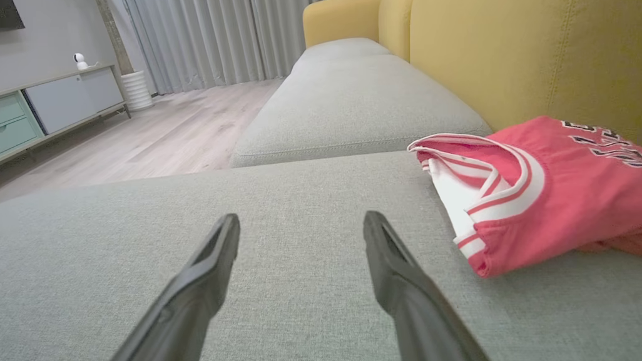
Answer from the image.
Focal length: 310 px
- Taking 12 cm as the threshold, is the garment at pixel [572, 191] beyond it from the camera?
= Yes.
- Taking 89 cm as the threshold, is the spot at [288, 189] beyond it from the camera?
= No.
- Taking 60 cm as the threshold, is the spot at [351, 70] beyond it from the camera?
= Yes.
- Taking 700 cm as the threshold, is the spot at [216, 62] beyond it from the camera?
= No.
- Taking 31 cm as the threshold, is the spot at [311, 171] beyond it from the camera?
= Yes.
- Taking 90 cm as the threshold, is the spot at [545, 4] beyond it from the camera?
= No.
